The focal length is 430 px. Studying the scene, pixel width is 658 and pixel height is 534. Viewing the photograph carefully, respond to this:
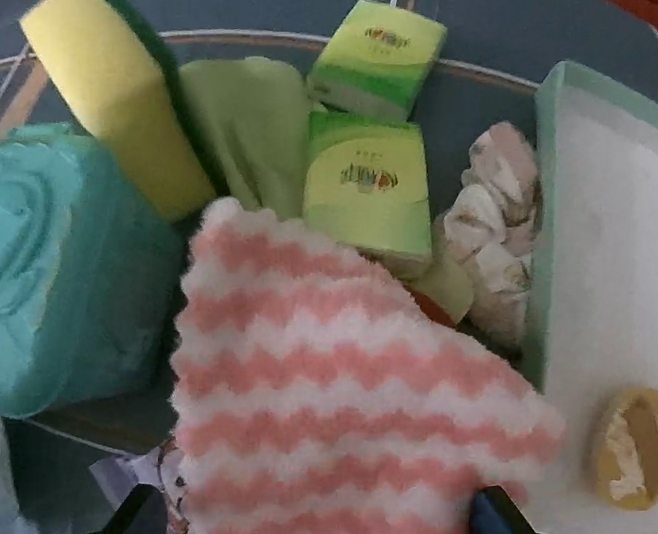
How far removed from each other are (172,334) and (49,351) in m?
0.079

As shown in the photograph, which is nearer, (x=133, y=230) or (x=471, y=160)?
(x=133, y=230)

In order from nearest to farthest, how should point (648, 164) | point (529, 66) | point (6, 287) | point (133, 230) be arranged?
1. point (6, 287)
2. point (133, 230)
3. point (648, 164)
4. point (529, 66)

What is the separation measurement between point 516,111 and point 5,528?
33.1 centimetres

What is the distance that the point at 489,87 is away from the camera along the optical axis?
199 mm

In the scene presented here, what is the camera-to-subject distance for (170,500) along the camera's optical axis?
11.2 centimetres

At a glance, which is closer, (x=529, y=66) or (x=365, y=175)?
(x=365, y=175)

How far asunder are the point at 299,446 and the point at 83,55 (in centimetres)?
12.2

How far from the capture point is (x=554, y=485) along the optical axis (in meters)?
0.140

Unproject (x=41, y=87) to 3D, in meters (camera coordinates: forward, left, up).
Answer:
(0.207, 0.168, 0.122)

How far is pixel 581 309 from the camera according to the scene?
15.6 centimetres

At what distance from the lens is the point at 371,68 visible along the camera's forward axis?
0.580ft

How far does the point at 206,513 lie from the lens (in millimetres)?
102

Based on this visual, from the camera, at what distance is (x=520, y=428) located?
0.097m

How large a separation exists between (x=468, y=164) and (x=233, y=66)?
4.49 inches

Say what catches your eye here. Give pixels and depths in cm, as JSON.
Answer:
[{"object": "yellow scrubber", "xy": [638, 447], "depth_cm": 12.6}, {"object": "pink zigzag cloth", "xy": [349, 437], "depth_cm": 10.6}]

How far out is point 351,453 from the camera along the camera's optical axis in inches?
4.18

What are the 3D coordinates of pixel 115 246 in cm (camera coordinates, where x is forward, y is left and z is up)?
(11.0, 5.8, 0.8)
